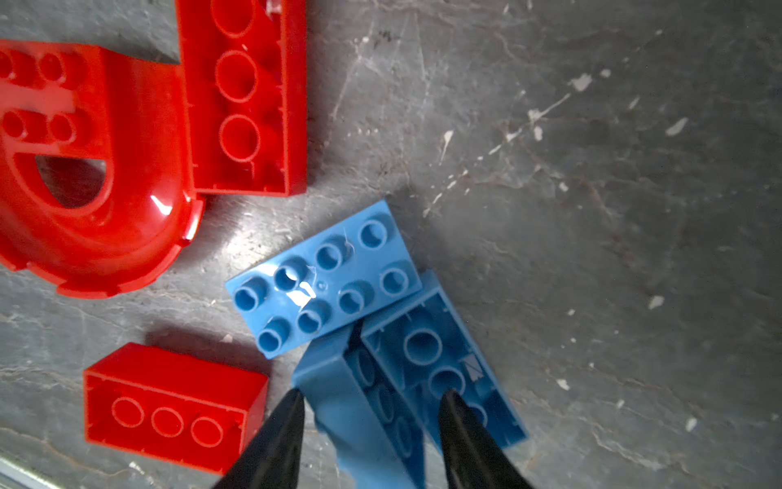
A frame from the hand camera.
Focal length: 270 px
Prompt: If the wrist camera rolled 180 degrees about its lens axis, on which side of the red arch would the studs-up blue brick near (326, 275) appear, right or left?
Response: Left.

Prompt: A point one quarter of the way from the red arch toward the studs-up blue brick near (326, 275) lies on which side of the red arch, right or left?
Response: Right.

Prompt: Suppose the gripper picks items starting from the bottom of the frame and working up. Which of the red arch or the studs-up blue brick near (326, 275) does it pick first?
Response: The studs-up blue brick.

